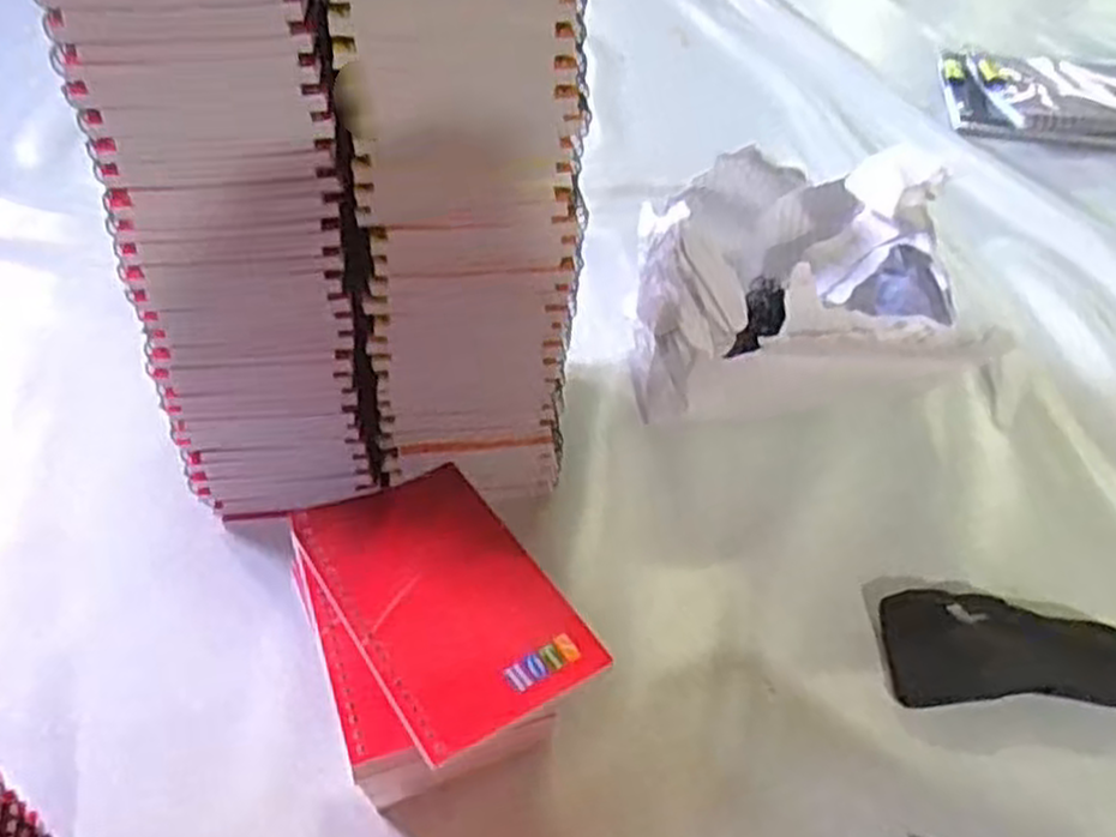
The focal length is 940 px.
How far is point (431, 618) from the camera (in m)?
0.391
